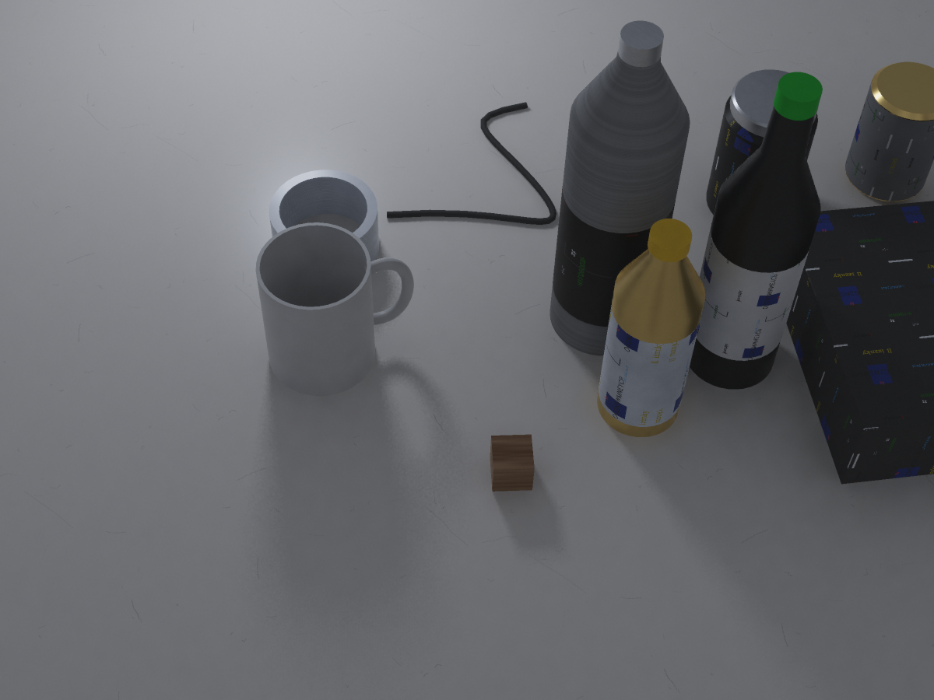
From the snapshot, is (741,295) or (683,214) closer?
(741,295)

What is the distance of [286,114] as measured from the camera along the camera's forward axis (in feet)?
4.574

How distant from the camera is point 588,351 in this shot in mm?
1225

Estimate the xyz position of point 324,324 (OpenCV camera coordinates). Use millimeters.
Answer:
(-110, -19, 1123)

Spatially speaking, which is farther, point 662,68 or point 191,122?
point 191,122

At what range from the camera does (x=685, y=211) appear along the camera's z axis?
4.357ft

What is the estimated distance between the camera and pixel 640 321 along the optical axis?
3.491ft

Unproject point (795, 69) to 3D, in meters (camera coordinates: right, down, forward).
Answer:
(0.326, -0.278, 1.446)

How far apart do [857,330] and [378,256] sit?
16.38 inches

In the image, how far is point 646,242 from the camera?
111.8cm

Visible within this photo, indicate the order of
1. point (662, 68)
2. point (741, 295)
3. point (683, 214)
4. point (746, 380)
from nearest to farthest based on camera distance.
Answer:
1. point (662, 68)
2. point (741, 295)
3. point (746, 380)
4. point (683, 214)

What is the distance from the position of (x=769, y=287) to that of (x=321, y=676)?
44.1cm

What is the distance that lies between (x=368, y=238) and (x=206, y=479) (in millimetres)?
254

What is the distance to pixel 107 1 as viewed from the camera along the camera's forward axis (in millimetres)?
1488

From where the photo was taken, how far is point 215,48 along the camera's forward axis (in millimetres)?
1449

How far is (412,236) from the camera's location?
51.33 inches

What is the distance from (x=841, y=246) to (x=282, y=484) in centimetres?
49.7
